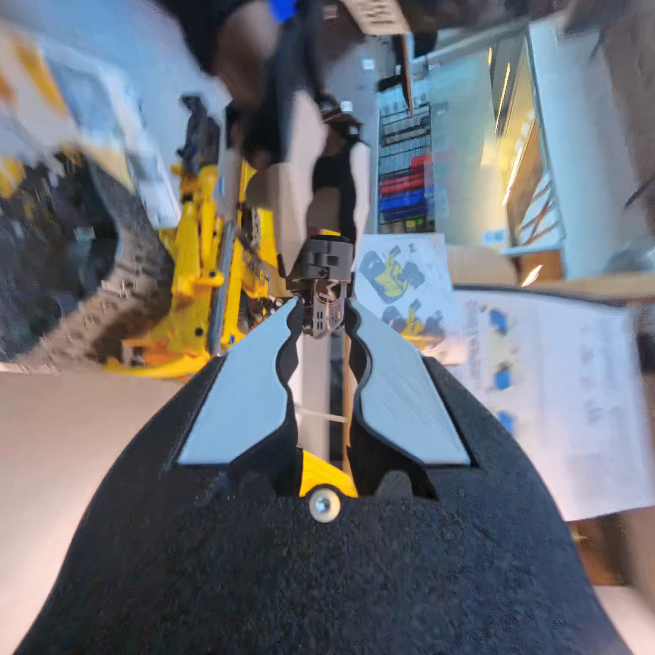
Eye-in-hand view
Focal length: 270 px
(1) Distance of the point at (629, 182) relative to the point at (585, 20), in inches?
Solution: 103.3 in.
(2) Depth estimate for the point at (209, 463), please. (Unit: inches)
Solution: 2.5 in.
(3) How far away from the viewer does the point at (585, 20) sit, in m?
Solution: 3.843 m.
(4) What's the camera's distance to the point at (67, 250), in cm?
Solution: 14.7 cm.
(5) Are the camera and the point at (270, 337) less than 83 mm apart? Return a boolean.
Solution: False
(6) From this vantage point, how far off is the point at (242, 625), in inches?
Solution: 1.5 in.
